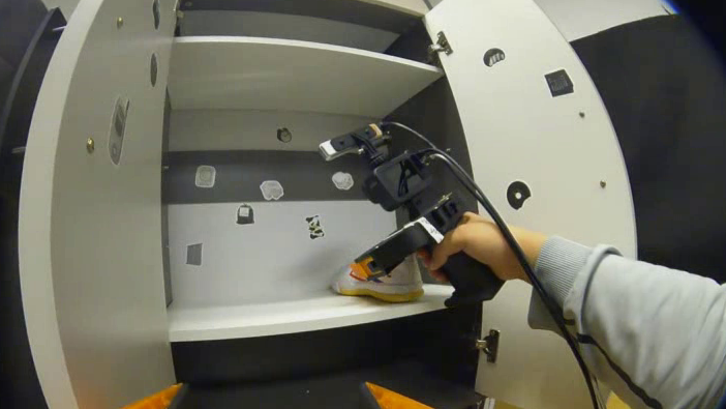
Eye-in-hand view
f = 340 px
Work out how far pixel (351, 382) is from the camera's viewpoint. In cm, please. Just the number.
50.8
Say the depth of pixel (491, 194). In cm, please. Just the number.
48.3
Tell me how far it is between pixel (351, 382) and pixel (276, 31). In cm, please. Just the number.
81.2
